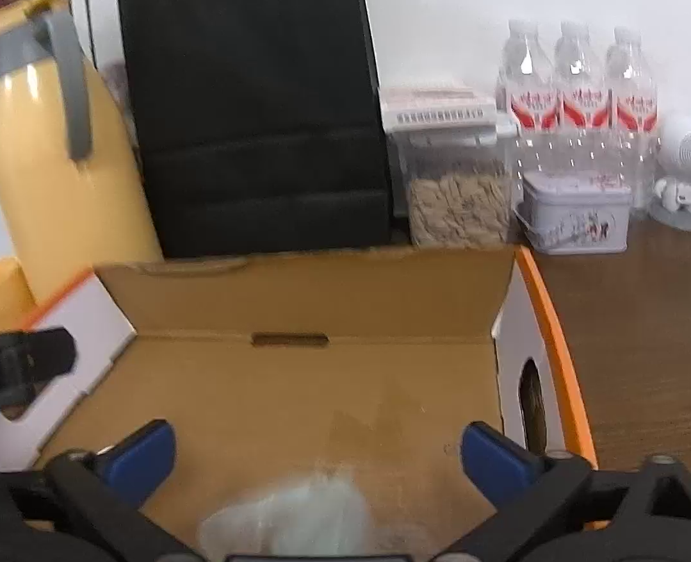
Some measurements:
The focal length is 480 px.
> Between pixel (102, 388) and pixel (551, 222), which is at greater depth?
Pixel (551, 222).
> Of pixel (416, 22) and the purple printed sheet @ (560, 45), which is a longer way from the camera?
Not in the image.
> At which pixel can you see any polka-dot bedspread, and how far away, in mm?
Not visible.
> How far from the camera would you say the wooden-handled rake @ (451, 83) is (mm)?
Not visible.
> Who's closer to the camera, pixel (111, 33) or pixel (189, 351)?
Pixel (189, 351).
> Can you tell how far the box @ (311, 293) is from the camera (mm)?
Approx. 328 mm.
